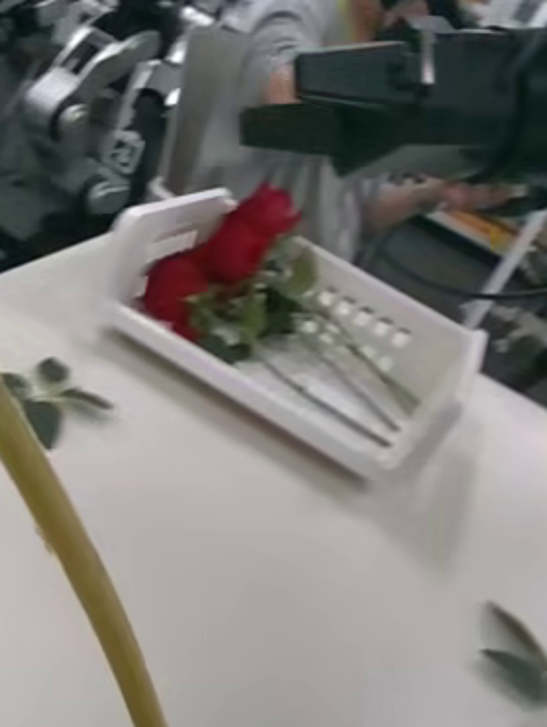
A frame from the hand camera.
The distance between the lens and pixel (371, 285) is 36.3 in.
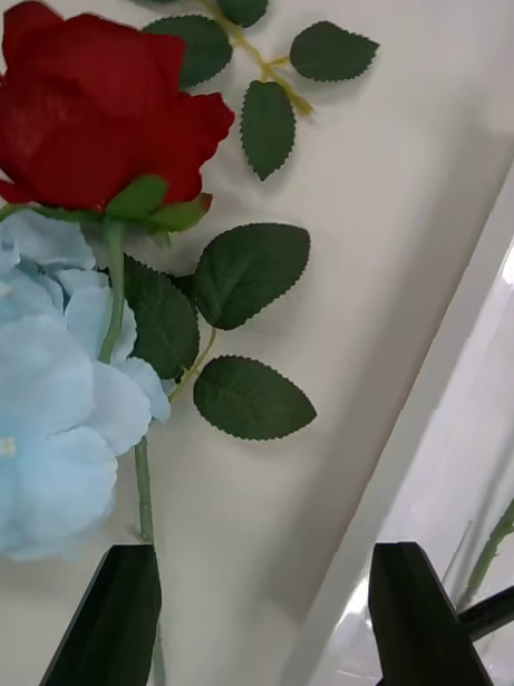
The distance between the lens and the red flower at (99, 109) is 5.2 in.
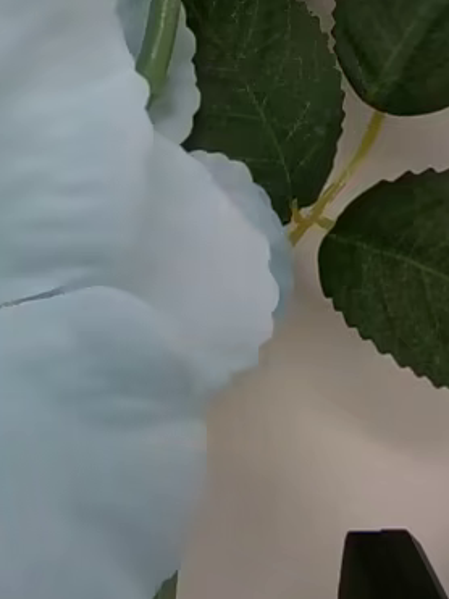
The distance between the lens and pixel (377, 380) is 5.9 in.
